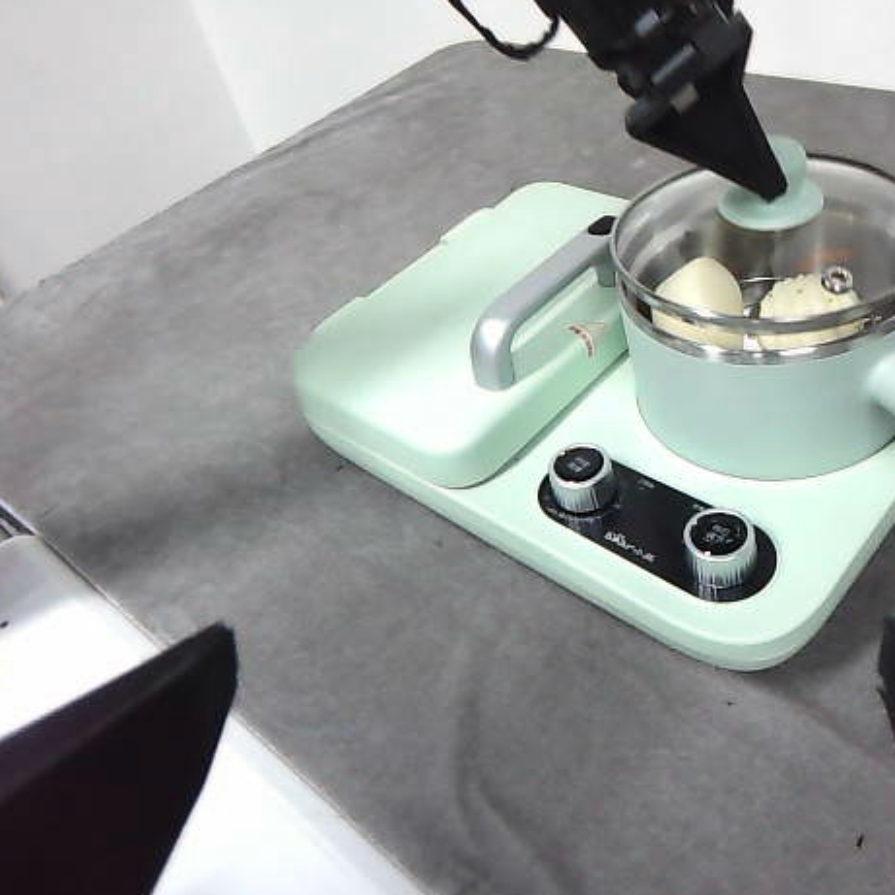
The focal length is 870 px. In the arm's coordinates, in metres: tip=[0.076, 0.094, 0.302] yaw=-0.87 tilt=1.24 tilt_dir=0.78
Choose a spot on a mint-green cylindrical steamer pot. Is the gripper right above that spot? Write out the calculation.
Mint-green cylindrical steamer pot: at (771, 408)
Spot straight below the gripper: below the picture
Gap right in the picture ≈ 0.065 m
Gap up in the picture ≈ 0.250 m
Picture right, in the arm's axes = (cos(yaw), sin(yaw)) = (cos(-0.87), sin(-0.87)) = (0.645, -0.764)
Picture up, in the arm's axes = (-sin(yaw), cos(yaw)) = (0.764, 0.645)
Move = gap right × picture right + gap up × picture up = 0.065 × (0.645, -0.764) + 0.250 × (0.764, 0.645) = (0.233, 0.112) m
Target = tip + move = (0.076, 0.094) + (0.233, 0.112) = (0.309, 0.206) m
Distance to move = √(0.233² + 0.112²) = 0.259 m
Lined up (within 0.02 m)? 0.259 ≥ 0.02, so no
